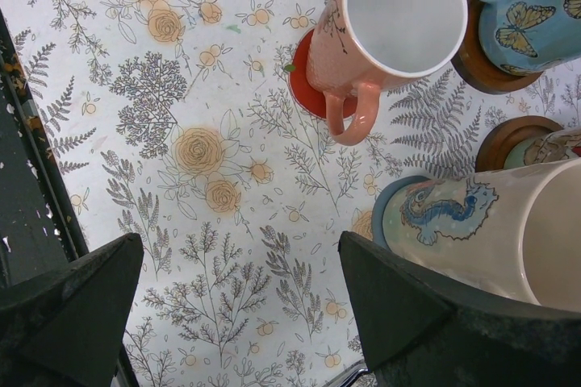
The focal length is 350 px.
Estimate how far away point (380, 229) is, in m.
0.32
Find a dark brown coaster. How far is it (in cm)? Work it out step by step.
Position in the image: (522, 128)
Opposite edges: (476, 163), (544, 118)
Apparent span = √((544 - 476)² + (163 - 118)²) = 82 px
True span ≈ 8.0 cm
Depth = focal length · true span / apparent span = 350 · 8.0 / 82 = 34.1 cm
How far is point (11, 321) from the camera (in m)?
0.07
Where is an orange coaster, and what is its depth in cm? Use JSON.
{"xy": [308, 97], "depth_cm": 30.2}
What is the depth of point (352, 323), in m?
0.31
